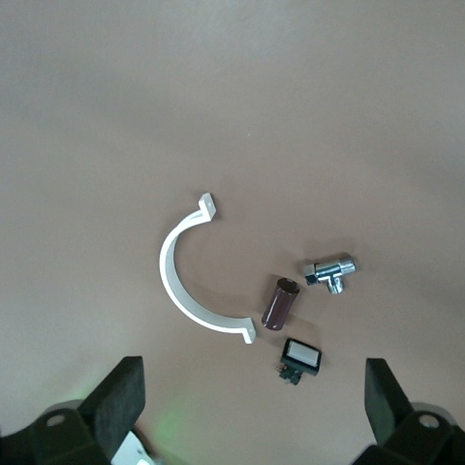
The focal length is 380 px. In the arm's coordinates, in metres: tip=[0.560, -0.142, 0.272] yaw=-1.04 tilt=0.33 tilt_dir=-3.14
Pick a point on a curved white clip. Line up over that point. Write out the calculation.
Curved white clip: pixel (190, 307)
Going straight down, the gripper lands at: (310, 202)
Error right in the picture: about -0.153 m
Error up in the picture: about -0.143 m
Picture right, in the arm's axes = (cos(yaw), sin(yaw)) = (cos(-1.04), sin(-1.04)) = (0.506, -0.862)
Picture up, in the arm's axes = (-sin(yaw), cos(yaw)) = (0.862, 0.506)
Move = error right * picture right + error up * picture up = -0.153 * (0.506, -0.862) + (-0.143) * (0.862, 0.506) = (-0.201, 0.060) m
New position = tip + move = (0.560, -0.142) + (-0.201, 0.060) = (0.359, -0.082) m
Distance to move = sqrt((-0.201)^2 + 0.060^2) = 0.210 m
Lined up to begin with (within 0.02 m)? 0.210 >= 0.02, so no
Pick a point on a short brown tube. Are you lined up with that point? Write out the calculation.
Short brown tube: pixel (287, 290)
Going straight down, the gripper lands at: (310, 202)
Error right in the picture: about -0.024 m
Error up in the picture: about -0.103 m
Picture right, in the arm's axes = (cos(yaw), sin(yaw)) = (cos(-1.04), sin(-1.04)) = (0.506, -0.862)
Picture up, in the arm's axes = (-sin(yaw), cos(yaw)) = (0.862, 0.506)
Move = error right * picture right + error up * picture up = -0.024 * (0.506, -0.862) + (-0.103) * (0.862, 0.506) = (-0.101, -0.031) m
New position = tip + move = (0.560, -0.142) + (-0.101, -0.031) = (0.459, -0.173) m
Distance to move = sqrt((-0.101)^2 + (-0.031)^2) = 0.106 m
Lined up (within 0.02 m)? 0.106 >= 0.02, so no
